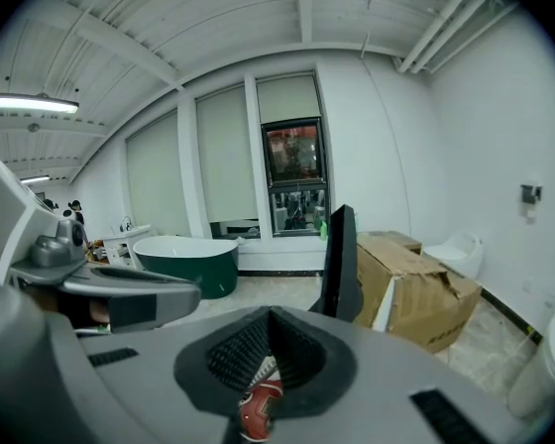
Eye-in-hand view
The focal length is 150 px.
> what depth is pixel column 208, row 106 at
1.66 m
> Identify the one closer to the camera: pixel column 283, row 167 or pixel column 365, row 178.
pixel column 365, row 178
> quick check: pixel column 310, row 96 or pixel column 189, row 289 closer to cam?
pixel column 189, row 289
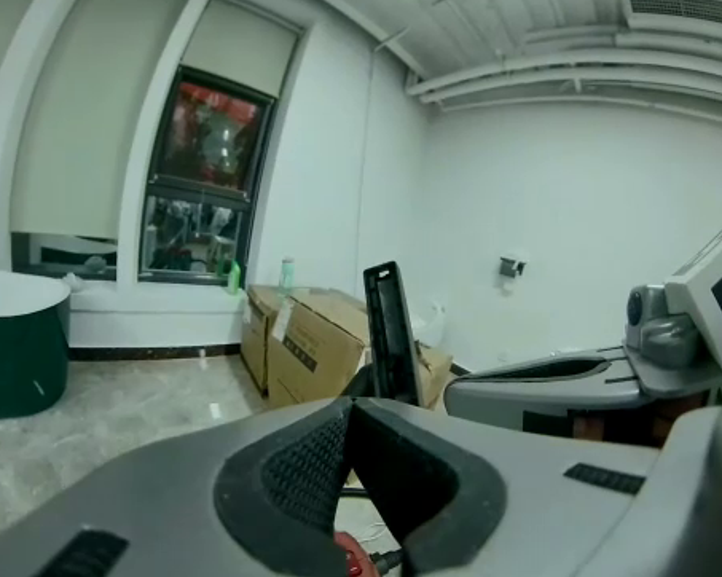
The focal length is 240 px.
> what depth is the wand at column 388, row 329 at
0.26 m
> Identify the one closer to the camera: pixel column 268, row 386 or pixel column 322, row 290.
pixel column 268, row 386
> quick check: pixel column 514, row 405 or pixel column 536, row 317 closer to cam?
pixel column 514, row 405
